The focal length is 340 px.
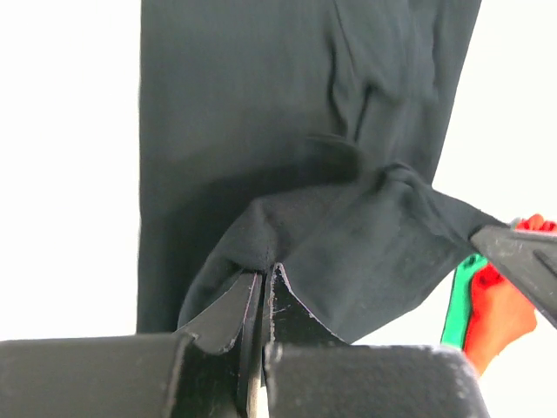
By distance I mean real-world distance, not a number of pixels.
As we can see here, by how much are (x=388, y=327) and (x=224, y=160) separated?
0.290m

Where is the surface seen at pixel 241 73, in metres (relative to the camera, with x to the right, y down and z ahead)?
(-0.021, -0.068, 0.167)

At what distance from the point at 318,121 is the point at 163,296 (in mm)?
132

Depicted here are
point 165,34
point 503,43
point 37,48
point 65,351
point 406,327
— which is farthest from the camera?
point 406,327

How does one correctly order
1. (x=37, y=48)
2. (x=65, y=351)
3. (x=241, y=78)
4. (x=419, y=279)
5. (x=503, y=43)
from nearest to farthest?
(x=65, y=351), (x=37, y=48), (x=241, y=78), (x=419, y=279), (x=503, y=43)

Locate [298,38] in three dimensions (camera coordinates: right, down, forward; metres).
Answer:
(0.008, -0.092, 0.179)

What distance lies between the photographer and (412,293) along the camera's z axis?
0.293 meters

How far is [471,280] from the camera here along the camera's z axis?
41.8 cm

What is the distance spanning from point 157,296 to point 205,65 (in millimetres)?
120

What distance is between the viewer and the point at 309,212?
7.74 inches

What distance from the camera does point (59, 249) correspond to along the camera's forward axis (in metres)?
0.150

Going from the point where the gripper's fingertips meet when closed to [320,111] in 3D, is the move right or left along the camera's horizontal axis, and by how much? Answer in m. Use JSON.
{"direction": "right", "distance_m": 0.030}

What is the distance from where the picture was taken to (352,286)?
0.257 meters

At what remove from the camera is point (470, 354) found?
0.462 meters

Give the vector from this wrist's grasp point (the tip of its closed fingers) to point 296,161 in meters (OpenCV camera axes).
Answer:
(0.015, -0.054, 0.050)

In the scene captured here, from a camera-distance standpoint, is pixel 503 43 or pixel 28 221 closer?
pixel 28 221

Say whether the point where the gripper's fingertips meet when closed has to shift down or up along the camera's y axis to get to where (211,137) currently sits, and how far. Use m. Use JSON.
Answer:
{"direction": "up", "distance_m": 0.061}

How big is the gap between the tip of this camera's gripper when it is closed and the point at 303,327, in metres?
0.071

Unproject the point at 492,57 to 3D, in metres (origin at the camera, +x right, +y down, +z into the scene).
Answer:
(0.195, -0.145, 0.315)

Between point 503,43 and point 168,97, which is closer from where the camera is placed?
point 168,97

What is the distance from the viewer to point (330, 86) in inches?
7.80

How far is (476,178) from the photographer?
1.246 feet

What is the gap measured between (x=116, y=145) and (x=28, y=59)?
0.139 feet

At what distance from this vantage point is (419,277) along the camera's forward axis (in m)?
0.281

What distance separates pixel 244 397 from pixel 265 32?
16.2 cm

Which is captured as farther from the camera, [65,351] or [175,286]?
[175,286]

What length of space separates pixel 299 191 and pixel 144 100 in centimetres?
9.5
